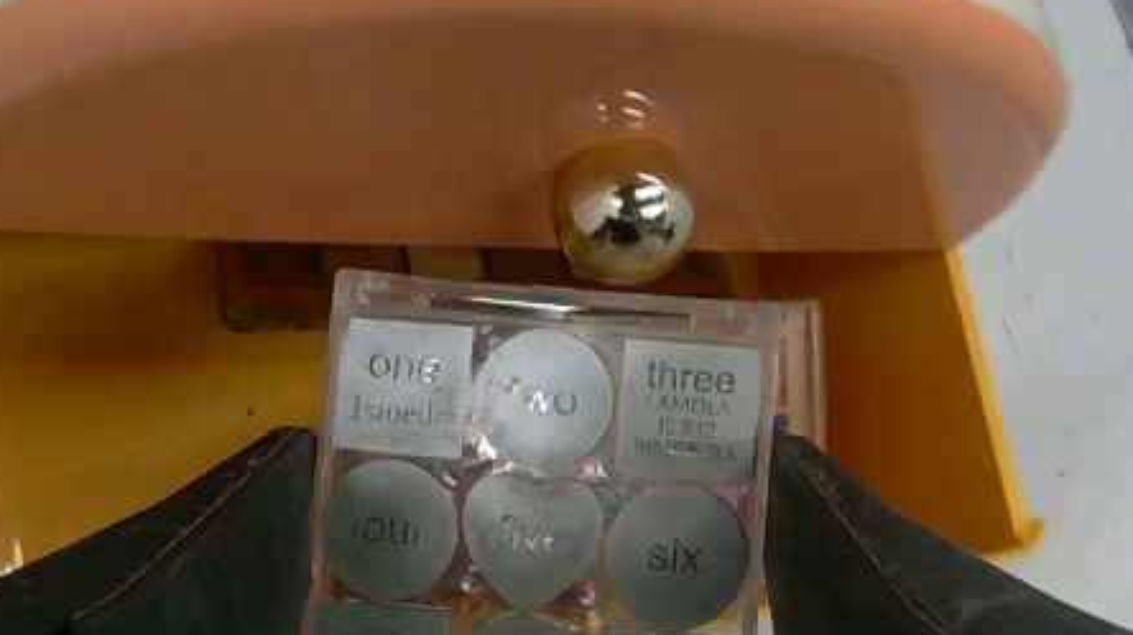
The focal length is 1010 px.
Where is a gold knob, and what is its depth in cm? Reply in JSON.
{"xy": [626, 212], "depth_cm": 15.0}
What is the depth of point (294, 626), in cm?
13.1
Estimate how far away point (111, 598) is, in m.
0.09
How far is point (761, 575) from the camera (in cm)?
13.8
